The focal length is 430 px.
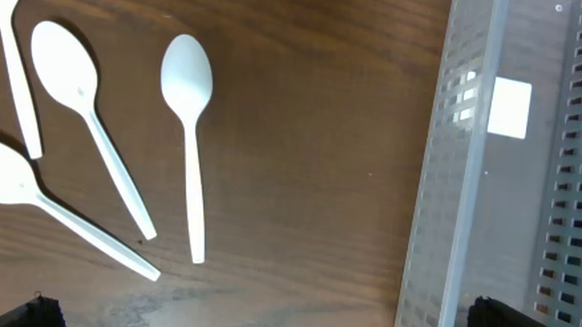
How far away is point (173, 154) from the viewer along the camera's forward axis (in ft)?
1.028

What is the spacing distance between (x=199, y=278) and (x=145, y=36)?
183mm

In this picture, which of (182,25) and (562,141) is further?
(562,141)

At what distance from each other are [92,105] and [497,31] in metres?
0.271

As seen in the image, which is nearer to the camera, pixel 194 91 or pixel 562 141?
pixel 194 91

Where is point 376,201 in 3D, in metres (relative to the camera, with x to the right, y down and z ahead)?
(0.065, 0.029, 0.336)

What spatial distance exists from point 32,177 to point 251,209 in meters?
0.158

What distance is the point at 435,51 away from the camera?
351mm

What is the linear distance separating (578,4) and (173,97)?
33.1cm

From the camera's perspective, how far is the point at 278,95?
1.077ft

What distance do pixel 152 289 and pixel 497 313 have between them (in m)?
0.268

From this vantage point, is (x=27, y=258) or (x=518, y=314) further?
(x=27, y=258)

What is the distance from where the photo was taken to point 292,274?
323mm

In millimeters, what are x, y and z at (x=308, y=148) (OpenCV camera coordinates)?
(13, -11, 330)

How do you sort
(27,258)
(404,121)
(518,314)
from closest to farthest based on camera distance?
(518,314) < (27,258) < (404,121)

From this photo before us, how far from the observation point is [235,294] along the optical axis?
12.43 inches

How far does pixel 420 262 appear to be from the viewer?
312 mm

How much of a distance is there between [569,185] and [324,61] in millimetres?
208

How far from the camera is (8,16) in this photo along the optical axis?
0.296 metres

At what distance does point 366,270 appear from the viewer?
0.332 meters

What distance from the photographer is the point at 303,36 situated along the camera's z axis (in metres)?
0.334

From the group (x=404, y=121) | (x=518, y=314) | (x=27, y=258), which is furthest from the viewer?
(x=404, y=121)

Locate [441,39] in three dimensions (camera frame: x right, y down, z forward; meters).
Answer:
(0.119, -0.099, 0.352)
